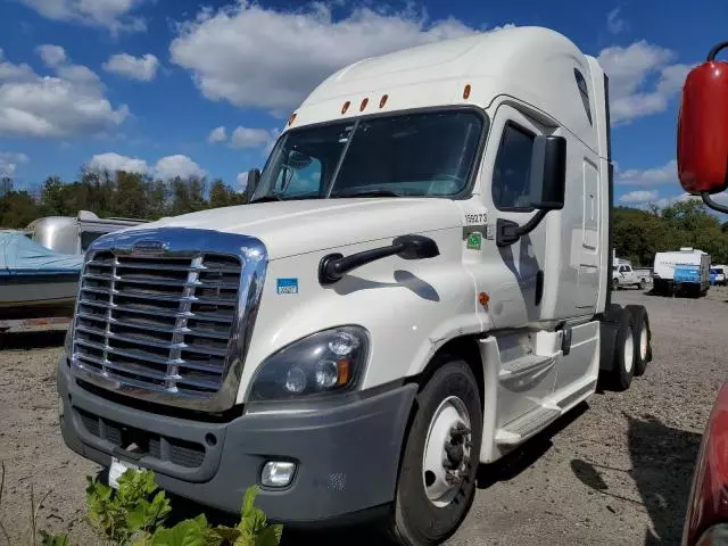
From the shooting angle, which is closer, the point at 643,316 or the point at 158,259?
the point at 158,259

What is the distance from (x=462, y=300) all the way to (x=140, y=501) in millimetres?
2095

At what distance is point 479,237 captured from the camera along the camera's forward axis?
13.1 ft

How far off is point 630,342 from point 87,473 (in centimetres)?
664

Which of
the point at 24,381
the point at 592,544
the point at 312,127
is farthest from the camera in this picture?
the point at 24,381

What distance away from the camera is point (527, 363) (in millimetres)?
4555

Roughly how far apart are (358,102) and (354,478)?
312 centimetres

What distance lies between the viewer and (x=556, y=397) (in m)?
5.26

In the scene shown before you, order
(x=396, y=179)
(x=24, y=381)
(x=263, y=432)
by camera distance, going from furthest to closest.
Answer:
(x=24, y=381) > (x=396, y=179) > (x=263, y=432)

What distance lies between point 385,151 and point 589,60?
3.43 metres

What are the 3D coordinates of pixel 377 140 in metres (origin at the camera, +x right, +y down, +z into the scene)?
(0.10, -0.99, 4.53)

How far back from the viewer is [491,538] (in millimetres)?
3629

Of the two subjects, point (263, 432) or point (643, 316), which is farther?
point (643, 316)

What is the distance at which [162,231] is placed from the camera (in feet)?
10.8

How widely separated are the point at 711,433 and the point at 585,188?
14.6ft

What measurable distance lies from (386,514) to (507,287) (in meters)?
1.88

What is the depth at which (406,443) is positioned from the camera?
10.4 ft

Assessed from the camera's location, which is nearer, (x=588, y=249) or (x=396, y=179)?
(x=396, y=179)

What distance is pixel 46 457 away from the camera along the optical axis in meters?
5.00

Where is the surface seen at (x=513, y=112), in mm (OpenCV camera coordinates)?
(1118, -1203, 4535)

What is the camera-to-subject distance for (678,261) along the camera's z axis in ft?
128

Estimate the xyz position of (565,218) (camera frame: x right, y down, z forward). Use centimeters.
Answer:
(179, -48, 539)

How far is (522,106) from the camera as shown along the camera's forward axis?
4.66 meters
